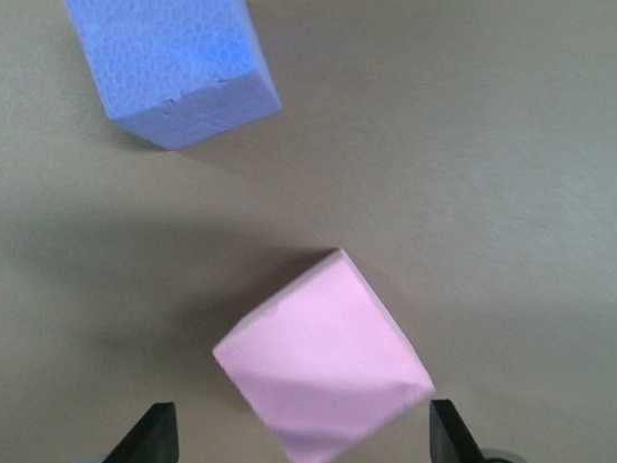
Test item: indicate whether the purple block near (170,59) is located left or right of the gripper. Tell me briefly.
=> To grasp the purple block near (170,59), the jaws have to slide left.
